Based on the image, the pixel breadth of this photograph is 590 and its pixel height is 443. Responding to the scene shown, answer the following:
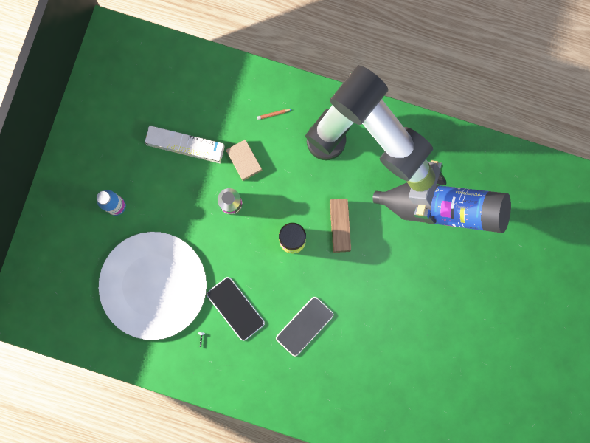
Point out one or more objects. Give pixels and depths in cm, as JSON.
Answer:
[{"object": "block", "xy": [340, 225], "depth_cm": 230.3}, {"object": "bottle", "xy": [110, 202], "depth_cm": 222.7}]

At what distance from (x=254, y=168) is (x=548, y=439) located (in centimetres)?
98.7

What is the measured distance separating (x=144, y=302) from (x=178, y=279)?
102 mm

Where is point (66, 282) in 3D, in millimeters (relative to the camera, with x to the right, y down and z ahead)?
(-574, 153, 2339)

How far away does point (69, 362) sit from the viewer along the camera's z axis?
91.24 inches

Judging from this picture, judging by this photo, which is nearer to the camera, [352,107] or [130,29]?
[352,107]

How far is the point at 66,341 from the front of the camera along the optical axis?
232.3 centimetres

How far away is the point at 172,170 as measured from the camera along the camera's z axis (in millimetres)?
2369

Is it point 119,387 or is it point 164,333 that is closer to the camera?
point 164,333

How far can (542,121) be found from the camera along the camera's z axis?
10.051ft

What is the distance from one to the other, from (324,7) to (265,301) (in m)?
1.209

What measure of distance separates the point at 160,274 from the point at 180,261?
0.197 feet

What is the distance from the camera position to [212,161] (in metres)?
2.366

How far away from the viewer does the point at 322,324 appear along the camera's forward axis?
2.318m

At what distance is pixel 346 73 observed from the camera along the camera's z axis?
308.3 centimetres

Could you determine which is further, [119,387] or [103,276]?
[119,387]

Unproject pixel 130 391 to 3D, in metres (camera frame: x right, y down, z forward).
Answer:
(-0.526, 0.542, 2.973)

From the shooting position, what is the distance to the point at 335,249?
7.535 feet
